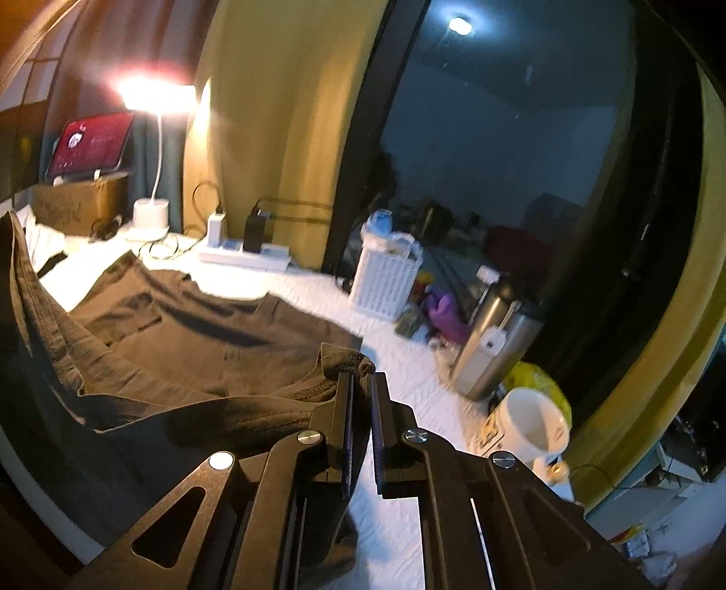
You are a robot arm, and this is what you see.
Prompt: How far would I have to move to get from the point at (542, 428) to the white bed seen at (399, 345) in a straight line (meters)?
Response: Straight line: 0.246 m.

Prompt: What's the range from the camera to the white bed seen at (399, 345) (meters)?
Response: 0.430 m from the camera.

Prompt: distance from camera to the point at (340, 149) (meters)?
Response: I'd estimate 0.389 m.

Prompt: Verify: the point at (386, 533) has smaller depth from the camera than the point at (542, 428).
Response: Yes.

